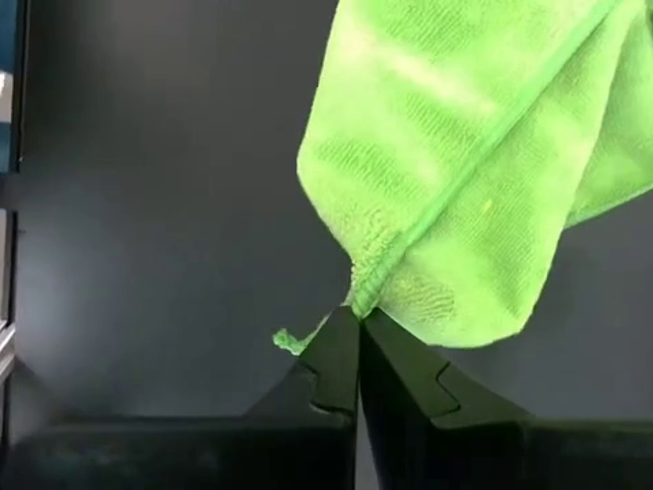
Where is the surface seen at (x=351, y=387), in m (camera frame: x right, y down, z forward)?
(0.004, 0.021, 0.066)

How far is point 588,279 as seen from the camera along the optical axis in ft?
0.652

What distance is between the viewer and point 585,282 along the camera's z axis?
0.653ft

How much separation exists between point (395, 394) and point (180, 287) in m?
0.204

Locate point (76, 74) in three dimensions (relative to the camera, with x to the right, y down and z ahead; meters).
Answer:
(-0.154, -0.105, 0.267)

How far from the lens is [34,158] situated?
0.278 m

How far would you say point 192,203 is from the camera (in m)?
0.249

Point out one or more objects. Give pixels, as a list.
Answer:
- towel [495,151]

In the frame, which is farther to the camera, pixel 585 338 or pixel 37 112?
pixel 37 112

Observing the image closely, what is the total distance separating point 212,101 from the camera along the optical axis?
244mm

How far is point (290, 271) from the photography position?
235mm

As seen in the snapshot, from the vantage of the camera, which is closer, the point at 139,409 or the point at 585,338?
the point at 585,338

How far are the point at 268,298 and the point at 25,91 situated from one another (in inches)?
8.31

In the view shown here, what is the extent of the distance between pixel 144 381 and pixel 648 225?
27.4 cm

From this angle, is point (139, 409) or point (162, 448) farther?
point (139, 409)

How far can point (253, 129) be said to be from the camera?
0.238m

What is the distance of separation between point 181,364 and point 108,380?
5.5cm

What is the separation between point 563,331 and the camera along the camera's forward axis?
0.202 meters
